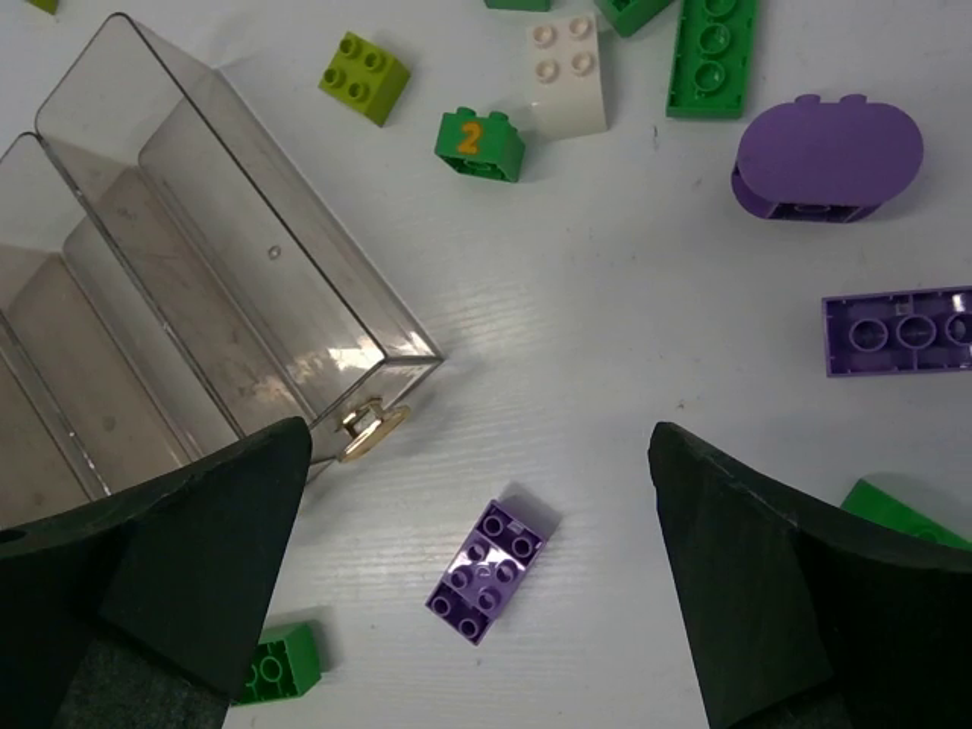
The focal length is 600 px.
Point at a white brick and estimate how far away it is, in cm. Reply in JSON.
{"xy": [565, 53], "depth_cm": 26.4}
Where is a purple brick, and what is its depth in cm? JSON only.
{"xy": [489, 570], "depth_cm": 27.8}
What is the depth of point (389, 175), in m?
0.310
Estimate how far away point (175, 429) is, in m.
0.349
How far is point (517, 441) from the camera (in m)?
0.293
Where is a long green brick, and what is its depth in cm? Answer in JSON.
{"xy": [713, 58], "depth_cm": 25.5}
